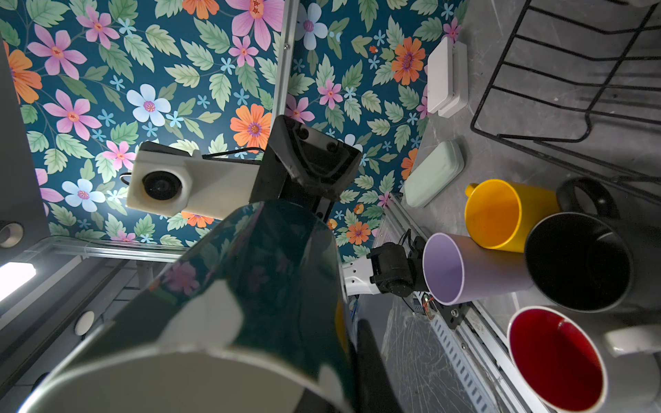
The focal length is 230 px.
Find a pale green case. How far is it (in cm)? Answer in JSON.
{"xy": [441, 167], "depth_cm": 47.2}
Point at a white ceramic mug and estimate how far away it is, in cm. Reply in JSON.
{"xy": [584, 360], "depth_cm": 24.7}
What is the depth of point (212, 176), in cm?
17.0
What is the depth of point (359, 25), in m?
0.570
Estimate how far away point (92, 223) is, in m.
0.643
